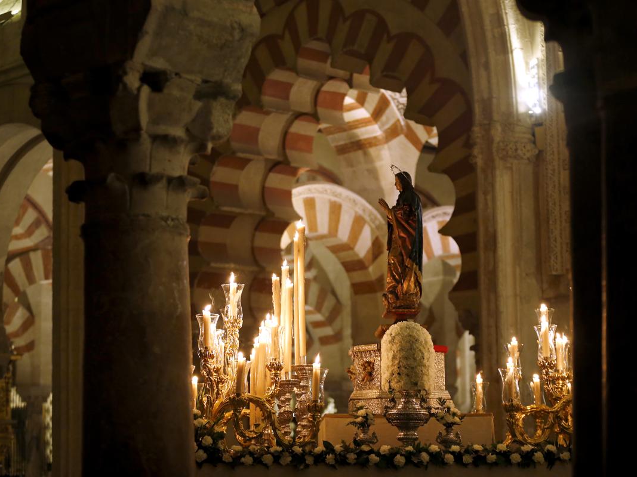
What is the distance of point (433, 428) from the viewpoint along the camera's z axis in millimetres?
7471

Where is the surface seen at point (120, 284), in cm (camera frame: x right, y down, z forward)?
(-72, 17, 436)

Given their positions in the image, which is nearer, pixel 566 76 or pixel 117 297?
pixel 566 76

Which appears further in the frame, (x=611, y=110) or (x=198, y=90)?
(x=198, y=90)

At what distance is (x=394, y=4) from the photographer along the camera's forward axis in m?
9.98

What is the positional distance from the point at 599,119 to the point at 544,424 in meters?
3.96

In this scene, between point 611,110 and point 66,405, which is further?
point 66,405

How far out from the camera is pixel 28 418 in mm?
15251

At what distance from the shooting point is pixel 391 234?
24.9ft

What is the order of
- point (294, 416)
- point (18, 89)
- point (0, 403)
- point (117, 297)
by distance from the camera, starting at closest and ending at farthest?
point (117, 297)
point (294, 416)
point (18, 89)
point (0, 403)

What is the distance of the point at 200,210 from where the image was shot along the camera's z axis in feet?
35.2

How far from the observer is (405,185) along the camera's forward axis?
7.57m

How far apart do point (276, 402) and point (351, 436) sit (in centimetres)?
75

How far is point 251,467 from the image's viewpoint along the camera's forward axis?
20.5 ft

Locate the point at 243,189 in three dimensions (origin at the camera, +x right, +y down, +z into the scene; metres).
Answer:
(-0.68, -0.44, 10.77)

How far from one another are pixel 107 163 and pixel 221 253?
6.15 metres

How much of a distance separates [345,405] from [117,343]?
10493 mm

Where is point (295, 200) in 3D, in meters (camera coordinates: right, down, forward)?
(-0.25, -0.42, 13.18)

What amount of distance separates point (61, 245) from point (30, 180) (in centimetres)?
216

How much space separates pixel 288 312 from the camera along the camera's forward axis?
707 cm

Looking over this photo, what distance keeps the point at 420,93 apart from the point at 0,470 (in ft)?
21.8

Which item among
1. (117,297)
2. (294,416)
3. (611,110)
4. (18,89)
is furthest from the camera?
(18,89)

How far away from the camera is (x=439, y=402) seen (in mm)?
6842
